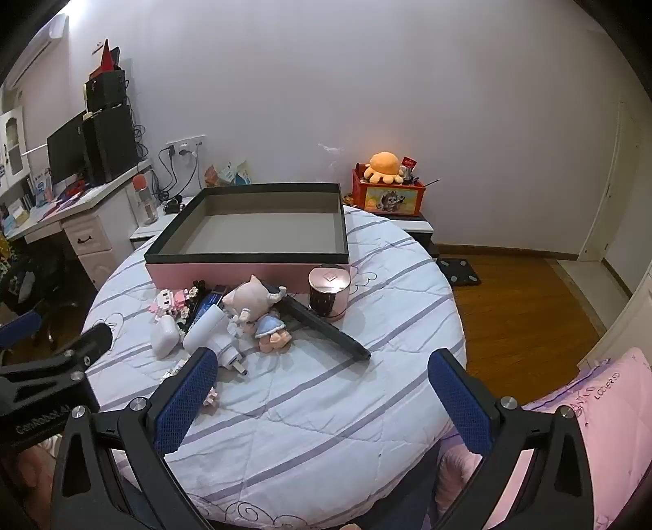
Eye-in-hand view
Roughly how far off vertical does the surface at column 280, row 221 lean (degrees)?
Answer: Approx. 89 degrees
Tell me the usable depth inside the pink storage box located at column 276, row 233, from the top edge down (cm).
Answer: Approx. 5 centimetres
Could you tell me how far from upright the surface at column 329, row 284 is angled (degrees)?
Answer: Approx. 87 degrees
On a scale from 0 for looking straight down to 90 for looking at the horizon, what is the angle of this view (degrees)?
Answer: Approx. 52 degrees
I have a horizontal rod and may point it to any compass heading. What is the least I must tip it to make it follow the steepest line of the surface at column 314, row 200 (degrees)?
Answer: Approx. 77 degrees
